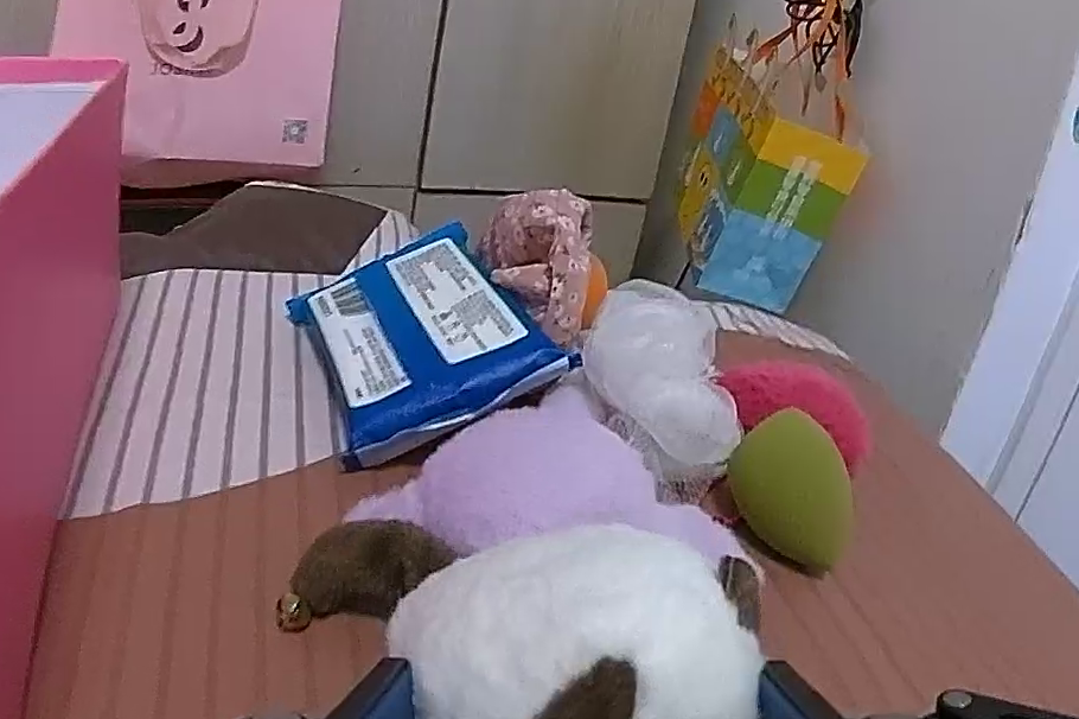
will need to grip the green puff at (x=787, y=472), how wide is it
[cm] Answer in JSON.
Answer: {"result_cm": 5}
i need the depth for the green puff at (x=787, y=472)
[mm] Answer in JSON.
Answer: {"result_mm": 286}
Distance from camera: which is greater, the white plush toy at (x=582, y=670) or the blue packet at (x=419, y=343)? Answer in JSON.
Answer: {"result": "blue packet"}
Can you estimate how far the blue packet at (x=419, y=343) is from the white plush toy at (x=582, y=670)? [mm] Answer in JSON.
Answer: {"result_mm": 204}
